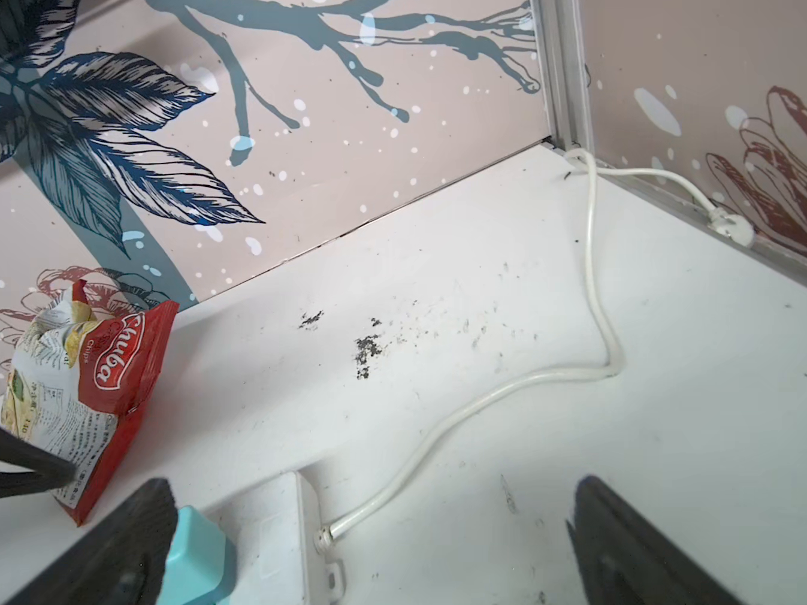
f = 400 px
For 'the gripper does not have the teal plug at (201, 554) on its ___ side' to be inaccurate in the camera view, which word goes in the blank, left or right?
left
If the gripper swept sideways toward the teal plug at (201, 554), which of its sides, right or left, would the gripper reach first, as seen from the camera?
right
